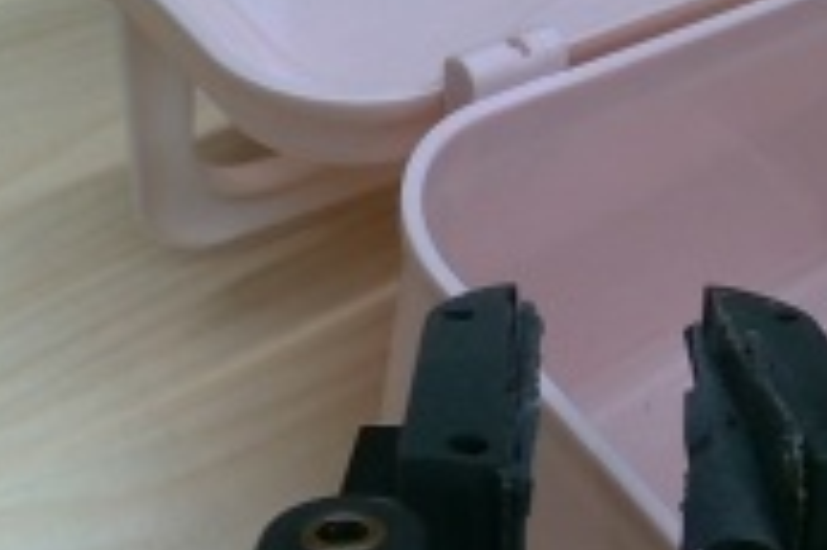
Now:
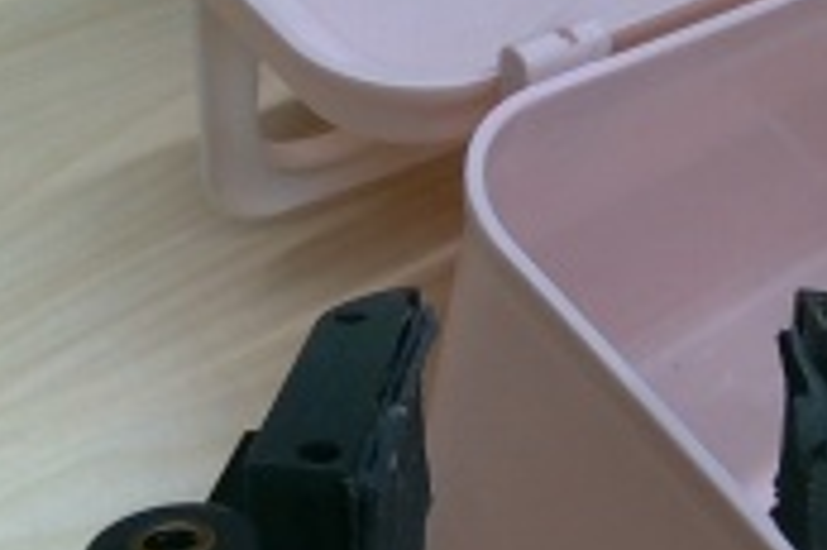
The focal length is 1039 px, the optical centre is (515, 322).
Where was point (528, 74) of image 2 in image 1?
[475, 87]
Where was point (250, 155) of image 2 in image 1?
[186, 180]
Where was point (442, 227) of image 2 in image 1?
[391, 259]
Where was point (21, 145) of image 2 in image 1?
out of view
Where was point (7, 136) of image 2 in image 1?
out of view
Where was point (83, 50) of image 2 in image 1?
[17, 70]
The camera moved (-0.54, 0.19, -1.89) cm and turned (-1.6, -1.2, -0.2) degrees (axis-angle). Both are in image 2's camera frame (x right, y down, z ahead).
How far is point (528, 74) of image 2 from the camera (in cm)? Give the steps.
In image 1: (475, 87)
Lens distortion: small
Corrected for the turn = (475, 87) rotated by (1.6, 1.2, 0.2) degrees = (497, 56)
Parallax in x = 497 - 528 = -31 px
Pixels from centre = 497 - 515 = -18 px
Depth = (focal length * move right - pixels from centre * move ahead) / parallax = (1039 * (-0.54) - (-18) * (-1.89)) / (-31) = (-561.06 - 34.02) / (-31) = -595.08 / (-31) = 19.2 cm
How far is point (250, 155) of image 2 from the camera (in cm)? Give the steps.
In image 1: (186, 180)
Lens distortion: small
Corrected for the turn = (186, 180) rotated by (1.6, 1.2, 0.2) degrees = (209, 150)
Parallax in x = 209 - 250 = -41 px
Pixels from centre = 209 - 515 = -306 px
Depth = (focal length * move right - pixels from centre * move ahead) / parallax = (1039 * (-0.54) - (-306) * (-1.89)) / (-41) = (-561.06 - 578.34) / (-41) = -1139.4 / (-41) = 27.8 cm
